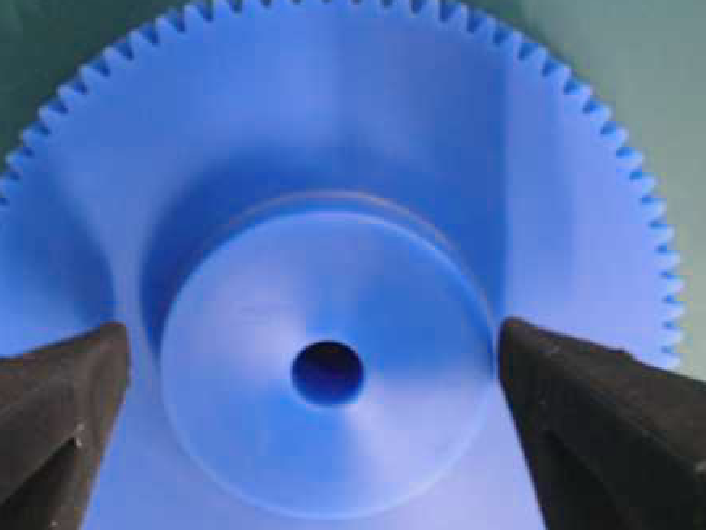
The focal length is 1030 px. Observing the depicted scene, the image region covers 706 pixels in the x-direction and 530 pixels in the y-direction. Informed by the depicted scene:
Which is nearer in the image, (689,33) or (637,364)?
(637,364)

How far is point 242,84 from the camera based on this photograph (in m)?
0.17

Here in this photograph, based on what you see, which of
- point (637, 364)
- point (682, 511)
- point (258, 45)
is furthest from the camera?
point (258, 45)

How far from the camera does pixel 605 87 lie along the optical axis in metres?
0.18

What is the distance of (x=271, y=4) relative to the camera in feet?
0.54

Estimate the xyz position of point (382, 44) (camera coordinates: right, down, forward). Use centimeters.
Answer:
(0.5, -3.5, 16.6)

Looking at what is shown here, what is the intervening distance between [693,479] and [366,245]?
0.263ft

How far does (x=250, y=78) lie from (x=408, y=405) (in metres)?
0.06

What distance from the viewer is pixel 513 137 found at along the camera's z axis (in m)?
0.17

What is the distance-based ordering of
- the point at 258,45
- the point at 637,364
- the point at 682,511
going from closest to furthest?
the point at 682,511
the point at 637,364
the point at 258,45

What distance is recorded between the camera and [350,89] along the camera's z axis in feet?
0.55

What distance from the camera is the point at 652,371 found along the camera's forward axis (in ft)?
0.42

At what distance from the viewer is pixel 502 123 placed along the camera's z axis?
169 mm

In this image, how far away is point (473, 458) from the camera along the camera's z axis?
0.19 metres

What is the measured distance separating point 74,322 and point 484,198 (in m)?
0.07

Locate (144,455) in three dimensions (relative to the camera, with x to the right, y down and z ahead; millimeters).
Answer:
(-38, 34, 184)

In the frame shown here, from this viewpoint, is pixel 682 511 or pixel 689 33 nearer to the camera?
pixel 682 511

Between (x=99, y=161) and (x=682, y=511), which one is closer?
(x=682, y=511)

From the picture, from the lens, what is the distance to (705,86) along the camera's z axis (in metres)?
0.18

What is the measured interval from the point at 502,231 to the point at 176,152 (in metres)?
0.06

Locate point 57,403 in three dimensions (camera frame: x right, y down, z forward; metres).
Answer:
(-0.038, 0.018, 0.132)

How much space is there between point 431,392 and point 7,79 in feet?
0.30

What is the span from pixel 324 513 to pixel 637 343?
0.06 meters
